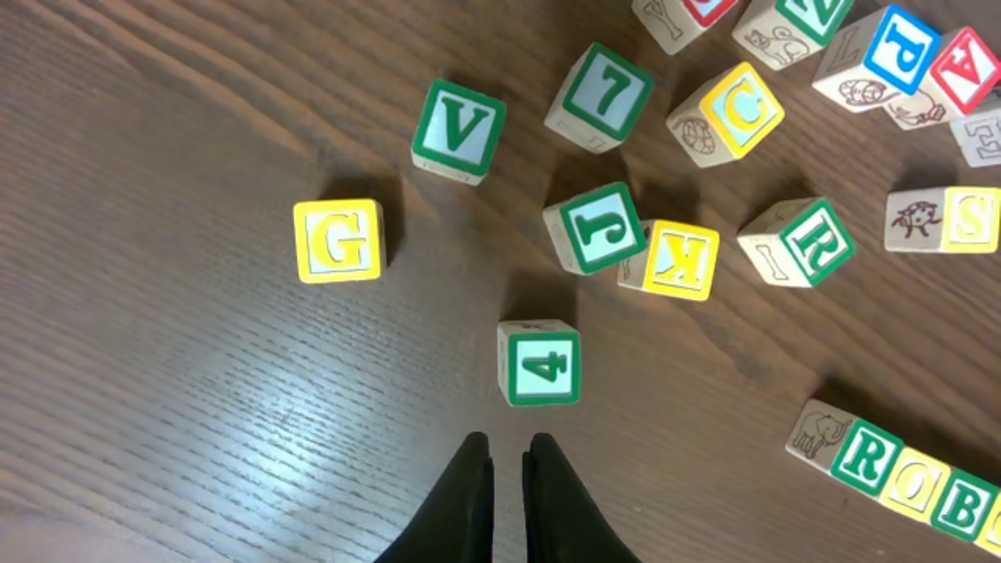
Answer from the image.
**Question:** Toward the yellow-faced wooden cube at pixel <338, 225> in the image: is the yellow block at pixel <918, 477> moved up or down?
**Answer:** up

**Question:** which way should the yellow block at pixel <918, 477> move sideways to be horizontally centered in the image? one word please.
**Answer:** left

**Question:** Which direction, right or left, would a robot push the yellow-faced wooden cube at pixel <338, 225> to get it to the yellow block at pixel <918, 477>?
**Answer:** right

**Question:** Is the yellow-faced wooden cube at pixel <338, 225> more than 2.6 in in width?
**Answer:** nope

